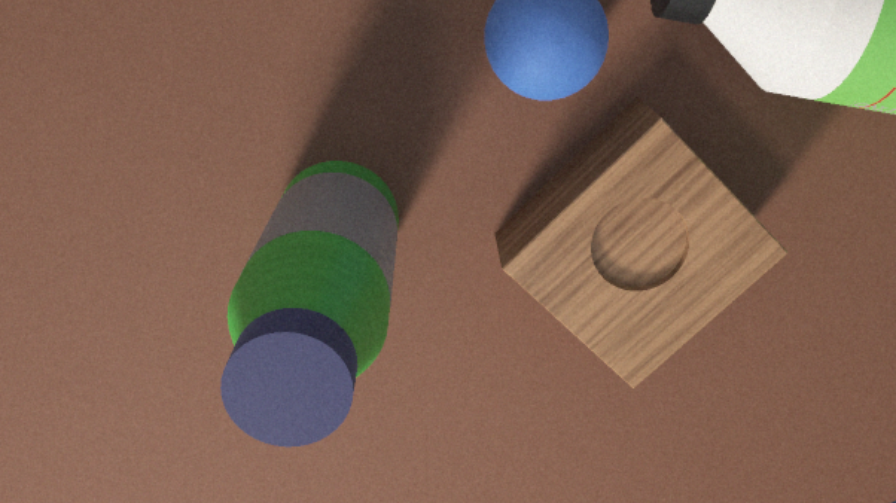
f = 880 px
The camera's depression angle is 69°.
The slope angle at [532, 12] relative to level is 36°.
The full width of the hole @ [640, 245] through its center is 1.3 inches.
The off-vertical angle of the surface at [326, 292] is 19°.
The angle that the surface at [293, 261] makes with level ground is 71°.
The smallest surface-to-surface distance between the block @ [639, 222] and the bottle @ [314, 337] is 1.4 inches.
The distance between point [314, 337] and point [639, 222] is 5.2 inches.
